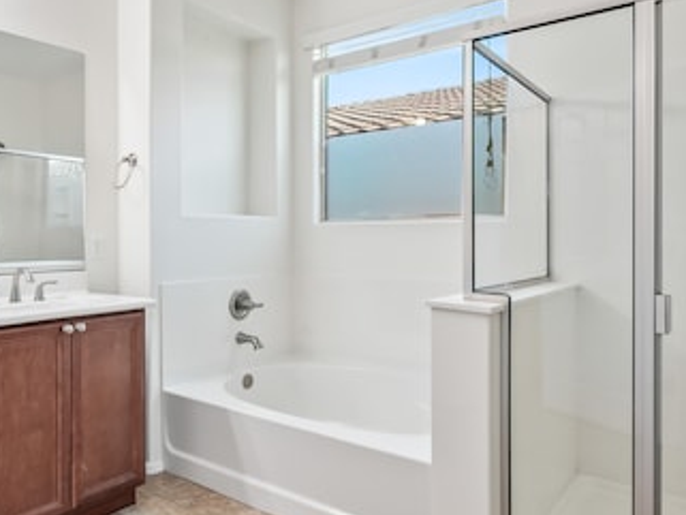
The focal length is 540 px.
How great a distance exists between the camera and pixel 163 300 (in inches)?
102

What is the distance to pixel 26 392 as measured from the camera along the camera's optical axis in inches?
71.4

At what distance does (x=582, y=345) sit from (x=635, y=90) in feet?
3.06

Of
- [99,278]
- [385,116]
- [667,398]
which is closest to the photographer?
[667,398]

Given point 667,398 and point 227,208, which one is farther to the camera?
point 227,208

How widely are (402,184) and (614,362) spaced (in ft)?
5.07

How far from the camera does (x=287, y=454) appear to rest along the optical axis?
2.20 metres

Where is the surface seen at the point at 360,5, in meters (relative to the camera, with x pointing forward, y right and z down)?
(3.09, 0.08, -1.46)

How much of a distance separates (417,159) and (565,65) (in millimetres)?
1037

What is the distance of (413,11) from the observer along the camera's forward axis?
2.89 meters

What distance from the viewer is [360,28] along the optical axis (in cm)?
307

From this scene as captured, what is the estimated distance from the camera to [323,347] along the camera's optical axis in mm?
3306

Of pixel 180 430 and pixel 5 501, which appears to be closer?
pixel 5 501

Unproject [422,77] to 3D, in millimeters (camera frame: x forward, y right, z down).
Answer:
(3047, 422, -1011)

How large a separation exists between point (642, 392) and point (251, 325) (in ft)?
6.58

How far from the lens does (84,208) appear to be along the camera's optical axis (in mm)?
2537

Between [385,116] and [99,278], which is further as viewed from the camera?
[385,116]

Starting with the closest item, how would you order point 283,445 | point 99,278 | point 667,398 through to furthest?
point 667,398 < point 283,445 < point 99,278

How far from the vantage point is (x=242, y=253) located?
304 cm

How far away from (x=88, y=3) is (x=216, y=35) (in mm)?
807

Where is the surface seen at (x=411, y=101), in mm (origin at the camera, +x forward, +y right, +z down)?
(3095, 368, -893)

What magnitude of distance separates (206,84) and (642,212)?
7.89 ft

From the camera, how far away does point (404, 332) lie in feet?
9.90
